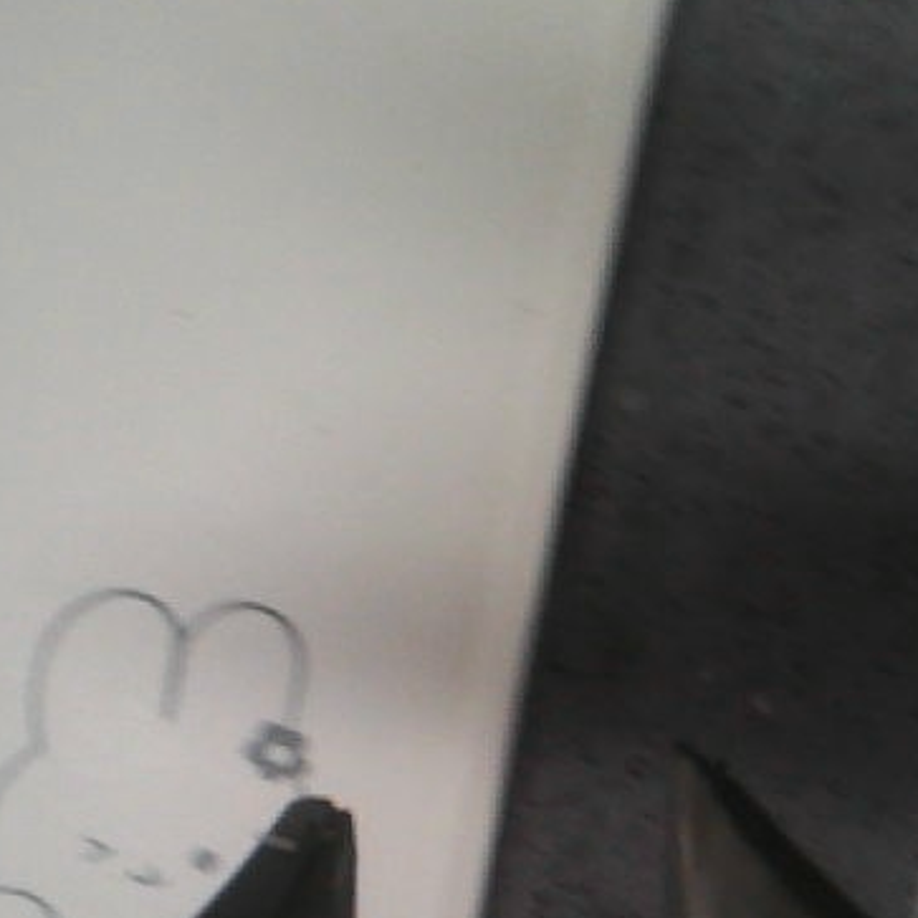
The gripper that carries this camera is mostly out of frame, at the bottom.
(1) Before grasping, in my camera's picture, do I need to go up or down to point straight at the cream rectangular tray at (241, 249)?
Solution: up
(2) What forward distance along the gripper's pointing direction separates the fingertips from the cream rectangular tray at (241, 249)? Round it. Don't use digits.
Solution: thirteen centimetres
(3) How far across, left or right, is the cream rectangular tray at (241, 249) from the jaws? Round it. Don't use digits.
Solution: five centimetres to the left
